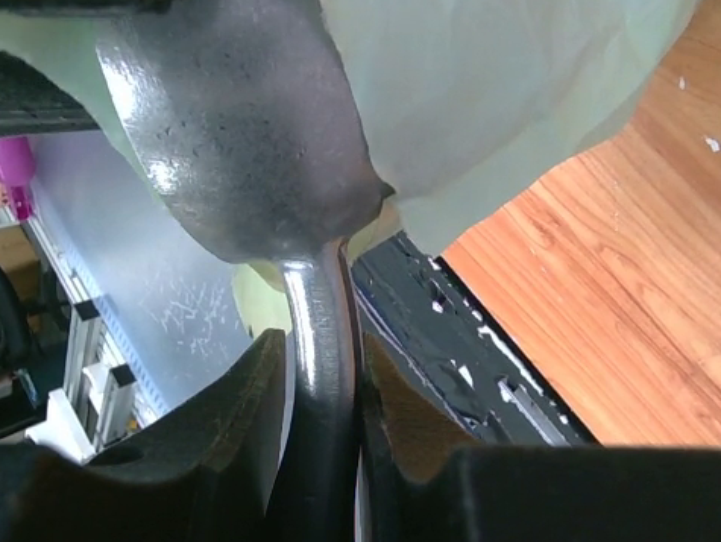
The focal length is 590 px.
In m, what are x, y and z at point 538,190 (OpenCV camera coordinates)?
(0.085, -0.039, 0.286)

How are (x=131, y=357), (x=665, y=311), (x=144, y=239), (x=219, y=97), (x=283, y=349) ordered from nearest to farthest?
1. (x=219, y=97)
2. (x=283, y=349)
3. (x=665, y=311)
4. (x=144, y=239)
5. (x=131, y=357)

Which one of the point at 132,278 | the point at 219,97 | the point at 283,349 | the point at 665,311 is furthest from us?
the point at 132,278

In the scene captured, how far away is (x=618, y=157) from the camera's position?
0.26 m

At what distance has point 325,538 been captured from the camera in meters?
0.09

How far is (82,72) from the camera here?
0.282ft

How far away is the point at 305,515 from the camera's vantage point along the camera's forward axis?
3.64 inches

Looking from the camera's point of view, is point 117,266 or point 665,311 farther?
point 117,266

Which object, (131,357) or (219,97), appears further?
(131,357)

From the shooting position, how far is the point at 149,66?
8.7 centimetres

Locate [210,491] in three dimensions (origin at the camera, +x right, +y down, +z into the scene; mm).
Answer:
(-18, 27, 71)

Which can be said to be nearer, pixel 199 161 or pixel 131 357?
pixel 199 161

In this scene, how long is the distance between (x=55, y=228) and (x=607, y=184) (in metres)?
0.81

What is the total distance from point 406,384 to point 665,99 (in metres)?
0.19

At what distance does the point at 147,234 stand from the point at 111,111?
0.56 metres

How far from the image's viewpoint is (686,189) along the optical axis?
23.9 cm

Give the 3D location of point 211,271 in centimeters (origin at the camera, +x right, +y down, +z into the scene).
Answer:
(-13.8, 0.0, 54.3)

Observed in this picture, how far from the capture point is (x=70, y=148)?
71.7cm

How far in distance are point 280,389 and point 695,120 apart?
7.88 inches

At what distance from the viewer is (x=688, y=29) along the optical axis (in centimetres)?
22.4

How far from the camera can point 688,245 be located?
0.24m

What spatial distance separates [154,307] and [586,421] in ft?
1.65

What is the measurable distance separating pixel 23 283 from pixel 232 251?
3618 mm
